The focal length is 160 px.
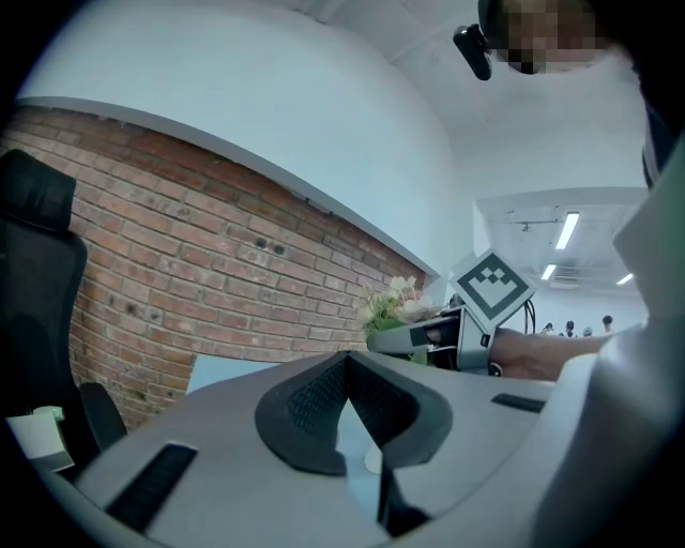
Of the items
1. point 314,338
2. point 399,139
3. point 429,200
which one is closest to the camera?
point 314,338

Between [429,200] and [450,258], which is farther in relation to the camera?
[450,258]

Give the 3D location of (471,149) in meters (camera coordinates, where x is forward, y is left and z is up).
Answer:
(1.168, -1.294, 1.252)

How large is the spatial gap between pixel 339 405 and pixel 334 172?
2.130 ft

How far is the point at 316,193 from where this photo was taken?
0.546 m

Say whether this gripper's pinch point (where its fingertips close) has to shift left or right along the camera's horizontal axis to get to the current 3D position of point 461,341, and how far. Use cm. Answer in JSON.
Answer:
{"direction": "right", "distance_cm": 9.5}

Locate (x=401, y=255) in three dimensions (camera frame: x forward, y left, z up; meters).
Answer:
(0.937, -0.339, 0.094)

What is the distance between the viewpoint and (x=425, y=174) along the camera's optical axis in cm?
94.7

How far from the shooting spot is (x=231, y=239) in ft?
1.583

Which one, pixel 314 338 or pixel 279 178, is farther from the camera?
pixel 314 338

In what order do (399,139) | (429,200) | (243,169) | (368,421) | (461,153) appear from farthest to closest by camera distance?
(461,153)
(429,200)
(399,139)
(243,169)
(368,421)

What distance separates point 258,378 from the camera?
2.65 inches

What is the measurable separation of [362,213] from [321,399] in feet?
2.111

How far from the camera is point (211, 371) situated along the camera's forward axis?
364mm

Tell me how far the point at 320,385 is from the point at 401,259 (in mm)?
1029

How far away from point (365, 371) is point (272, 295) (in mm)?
565

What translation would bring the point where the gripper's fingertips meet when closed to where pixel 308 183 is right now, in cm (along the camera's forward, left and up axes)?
(38.8, 13.0, 34.7)

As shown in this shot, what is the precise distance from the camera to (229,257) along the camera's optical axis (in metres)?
0.482

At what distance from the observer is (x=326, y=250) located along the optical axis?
704 mm

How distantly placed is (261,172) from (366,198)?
41.8 centimetres

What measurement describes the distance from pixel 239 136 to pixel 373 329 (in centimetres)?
61.4

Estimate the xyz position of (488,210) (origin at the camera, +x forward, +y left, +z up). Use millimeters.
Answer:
(1141, -1309, 555)

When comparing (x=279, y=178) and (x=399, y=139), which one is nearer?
(x=279, y=178)

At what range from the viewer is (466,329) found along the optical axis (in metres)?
0.122

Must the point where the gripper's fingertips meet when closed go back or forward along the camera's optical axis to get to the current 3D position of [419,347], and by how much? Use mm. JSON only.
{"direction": "forward", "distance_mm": 44}

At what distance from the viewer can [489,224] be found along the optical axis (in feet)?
8.027

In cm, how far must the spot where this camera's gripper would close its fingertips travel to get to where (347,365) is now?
1.6
